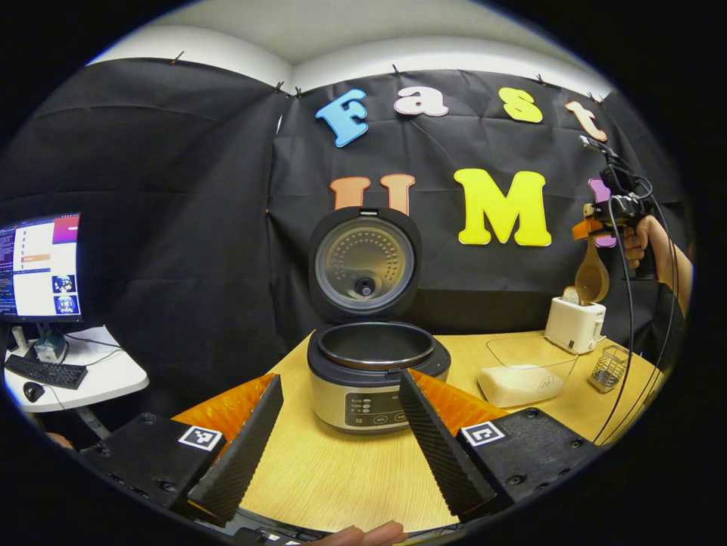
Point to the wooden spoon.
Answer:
(591, 279)

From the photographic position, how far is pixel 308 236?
832mm

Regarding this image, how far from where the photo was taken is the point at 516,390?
11.65 inches

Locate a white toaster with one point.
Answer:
(574,323)

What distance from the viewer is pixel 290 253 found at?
874 mm

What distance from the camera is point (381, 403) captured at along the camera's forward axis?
249 millimetres

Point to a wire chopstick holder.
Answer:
(609, 368)

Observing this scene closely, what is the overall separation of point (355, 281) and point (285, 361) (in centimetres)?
30.8

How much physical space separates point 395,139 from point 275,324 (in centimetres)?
94.3

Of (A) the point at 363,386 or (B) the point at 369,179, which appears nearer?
(A) the point at 363,386

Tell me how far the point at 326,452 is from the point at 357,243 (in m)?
0.38

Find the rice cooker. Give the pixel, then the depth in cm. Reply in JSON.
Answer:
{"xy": [375, 379], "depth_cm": 25.4}

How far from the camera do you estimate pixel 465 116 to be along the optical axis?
64.4 cm

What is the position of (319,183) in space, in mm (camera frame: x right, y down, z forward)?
(-159, -383, 842)

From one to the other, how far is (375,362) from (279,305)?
70.9 centimetres

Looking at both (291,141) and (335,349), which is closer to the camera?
(335,349)

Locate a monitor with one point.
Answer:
(35,266)

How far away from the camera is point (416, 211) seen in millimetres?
752

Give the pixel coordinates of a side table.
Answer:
[92, 379]

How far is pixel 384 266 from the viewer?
1.443ft

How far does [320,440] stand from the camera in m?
0.26

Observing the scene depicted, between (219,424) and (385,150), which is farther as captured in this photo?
(385,150)

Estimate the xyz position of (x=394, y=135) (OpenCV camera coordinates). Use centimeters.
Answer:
(12.9, -58.2, 75.8)
